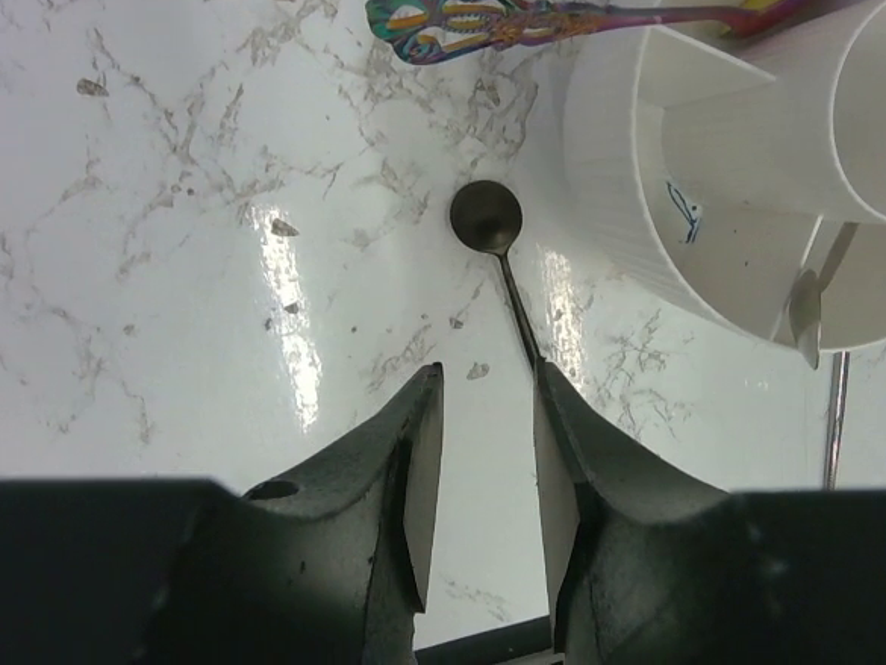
the silver spoon at (486, 211) forward offset from fingertips along the approach axis:
111 millimetres.
